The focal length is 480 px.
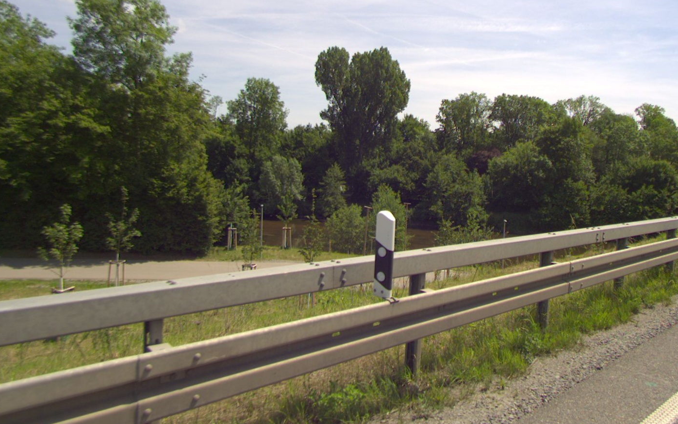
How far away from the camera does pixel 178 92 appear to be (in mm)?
35327

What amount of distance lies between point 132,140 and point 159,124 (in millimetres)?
3084

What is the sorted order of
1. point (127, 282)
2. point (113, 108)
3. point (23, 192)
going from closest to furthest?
point (127, 282) < point (23, 192) < point (113, 108)

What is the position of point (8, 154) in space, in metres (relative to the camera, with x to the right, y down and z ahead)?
(-23.00, -3.95, 34.94)

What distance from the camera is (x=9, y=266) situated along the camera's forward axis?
32.0 m

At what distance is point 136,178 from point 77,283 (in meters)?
8.20

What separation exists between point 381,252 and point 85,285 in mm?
26204

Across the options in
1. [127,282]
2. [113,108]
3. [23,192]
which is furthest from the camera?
[113,108]

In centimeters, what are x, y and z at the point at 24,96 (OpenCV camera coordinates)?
(-2465, -878, 3906)

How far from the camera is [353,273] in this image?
112ft

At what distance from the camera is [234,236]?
132ft

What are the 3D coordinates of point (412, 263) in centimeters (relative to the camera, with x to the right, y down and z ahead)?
(591, 392, 3848)

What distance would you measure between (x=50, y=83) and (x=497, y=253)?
3821 cm

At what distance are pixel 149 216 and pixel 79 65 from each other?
1522 cm

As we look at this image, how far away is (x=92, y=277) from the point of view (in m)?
30.6

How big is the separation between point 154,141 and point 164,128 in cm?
259

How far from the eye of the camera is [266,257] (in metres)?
37.7

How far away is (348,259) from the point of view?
38.8 m

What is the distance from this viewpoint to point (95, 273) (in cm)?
3139

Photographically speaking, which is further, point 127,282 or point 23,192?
point 23,192

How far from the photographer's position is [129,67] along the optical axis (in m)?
34.4

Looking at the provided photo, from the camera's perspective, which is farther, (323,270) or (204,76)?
(204,76)
